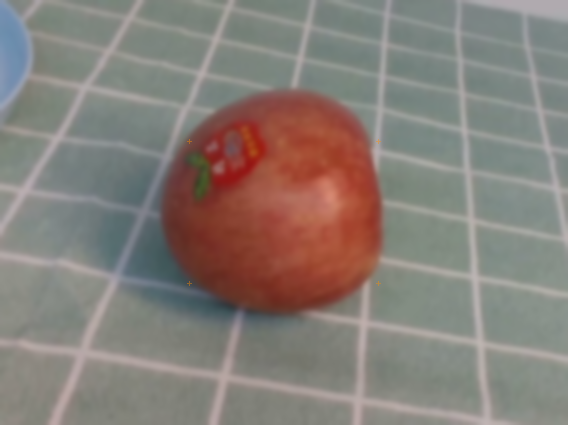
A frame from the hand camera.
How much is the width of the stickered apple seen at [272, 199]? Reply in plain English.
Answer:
Edge to edge, the stickered apple seen at [272, 199] spans 0.082 m.
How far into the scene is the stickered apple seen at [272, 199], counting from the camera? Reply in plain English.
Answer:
Looking through the camera, the stickered apple seen at [272, 199] is about 0.280 m away.
